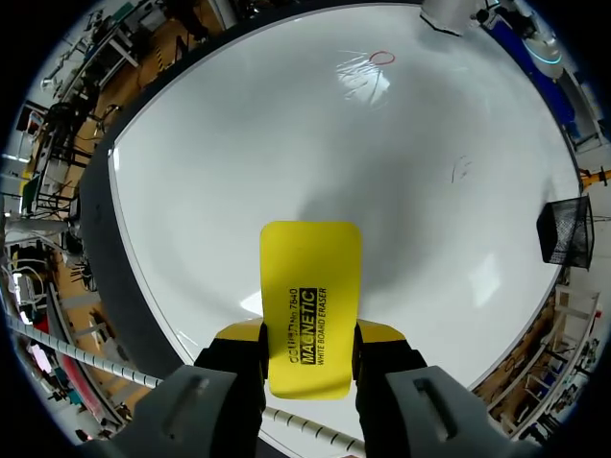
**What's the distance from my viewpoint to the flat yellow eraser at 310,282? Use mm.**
87 mm

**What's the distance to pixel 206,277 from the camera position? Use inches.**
6.5 in

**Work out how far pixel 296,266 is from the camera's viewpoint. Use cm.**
8.7 cm

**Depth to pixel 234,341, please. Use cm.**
7.5 cm

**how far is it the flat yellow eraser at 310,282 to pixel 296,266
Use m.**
0.010 m

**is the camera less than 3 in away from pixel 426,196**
no

